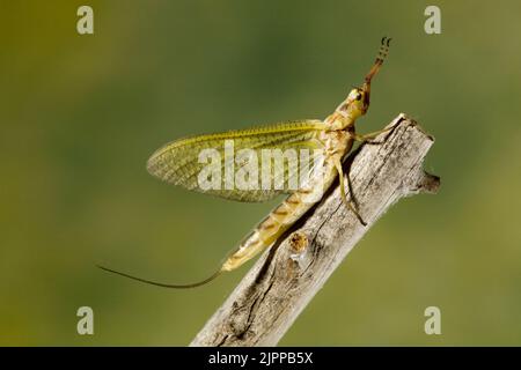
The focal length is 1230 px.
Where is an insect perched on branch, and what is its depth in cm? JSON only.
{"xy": [272, 171], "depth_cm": 13.9}
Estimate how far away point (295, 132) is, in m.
0.137
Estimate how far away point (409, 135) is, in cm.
13.0
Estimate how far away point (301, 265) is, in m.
0.127
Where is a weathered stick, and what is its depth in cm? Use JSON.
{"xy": [321, 239], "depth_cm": 12.8}
